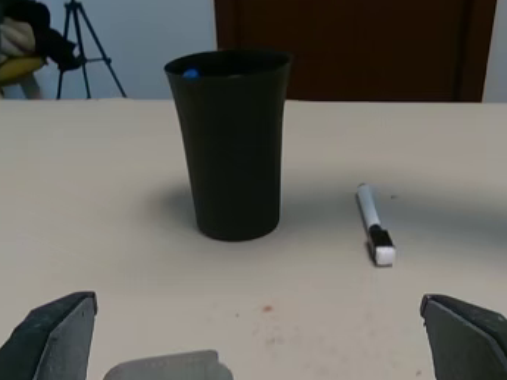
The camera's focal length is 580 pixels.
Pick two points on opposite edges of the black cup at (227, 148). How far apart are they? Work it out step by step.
True span ≈ 13.0 cm
Opposite edges: (227, 52), (227, 239)
Span in the image = 239 - 52 = 187 px
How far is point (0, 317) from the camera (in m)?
0.343
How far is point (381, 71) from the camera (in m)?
1.915
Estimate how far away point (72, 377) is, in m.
0.106
